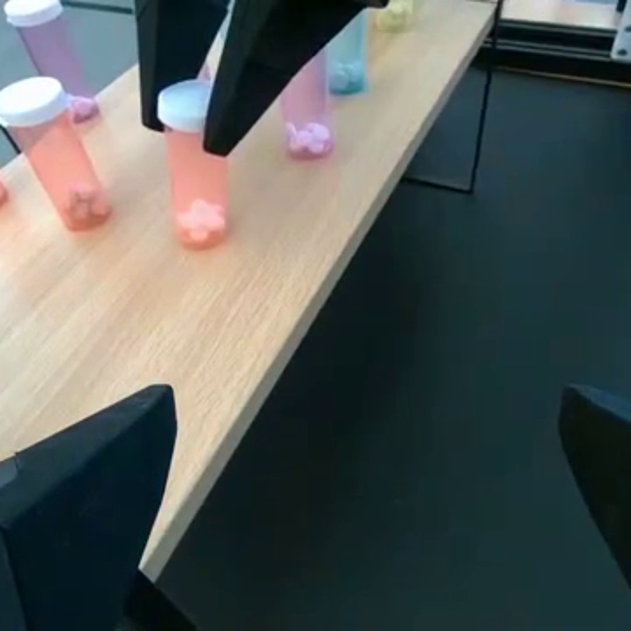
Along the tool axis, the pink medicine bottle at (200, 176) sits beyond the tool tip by 0.130 metres.
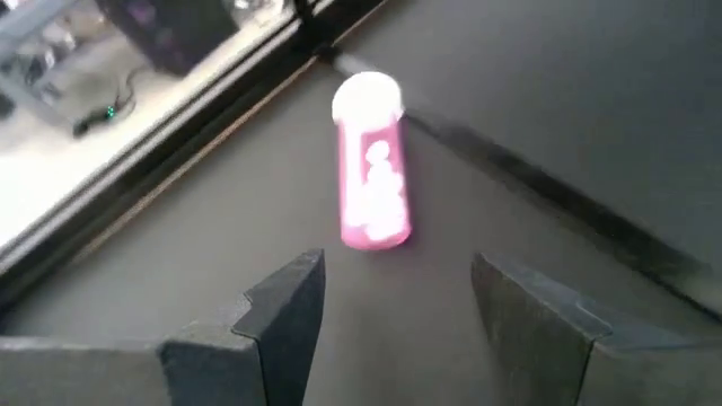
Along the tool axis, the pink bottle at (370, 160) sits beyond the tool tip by 0.030 metres.
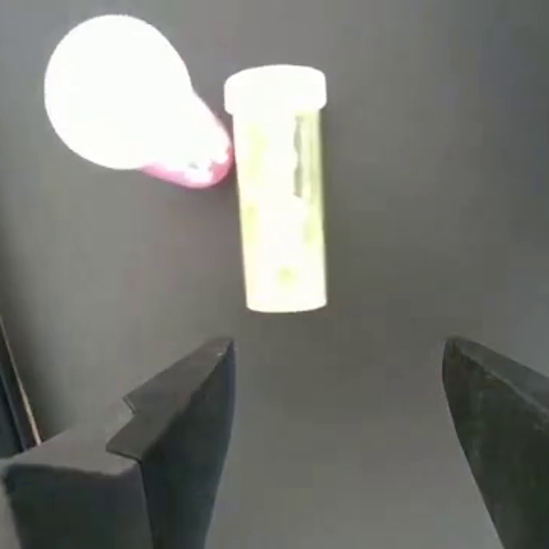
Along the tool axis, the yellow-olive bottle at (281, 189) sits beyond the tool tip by 0.038 metres.
